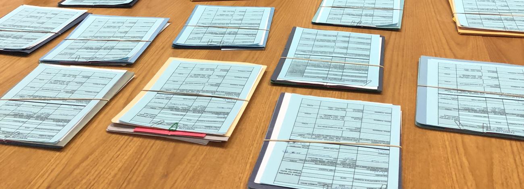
Q1. The beige rubber band at (333, 143) is less than 2000 mm from camera, true? Return a boolean.
A1. true

Q2. Can you tell how far the bundle of papers at (190, 100) is from the camera? Roughly is fine.
A2. 1088 mm

Q3. If I'm looking through this camera, how far away is point (39, 124)? Roughly is fine.
A3. 1046 mm

Q4. Please report the distance between the lens and point (483, 86). Roughly is fine.
A4. 1083 mm

Q5. Which has the lower depth value, point (376, 15) or point (323, 138)?
A5. point (323, 138)

Q6. Can you measure the bundle of papers at (190, 100) to the beige rubber band at (333, 143)? Roughly is fine.
A6. 295 mm

Q7. Work out how far point (323, 138) is from point (483, 86). Roughly is fine.
A7. 344 mm

